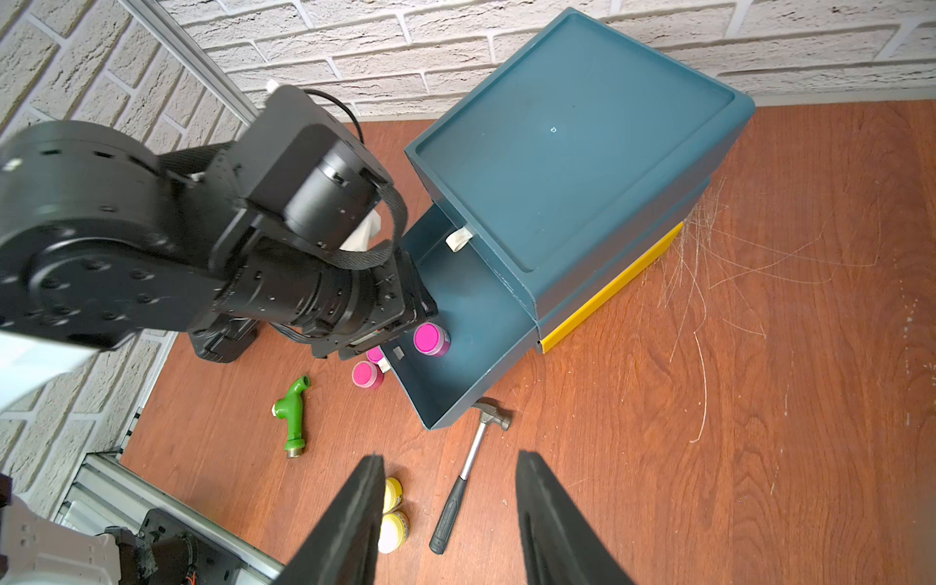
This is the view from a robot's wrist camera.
L/R of the hammer @ (492, 415) w.r.t. gripper	Right
forward reach from the gripper tips to the hammer @ (492, 415)	23.2 cm
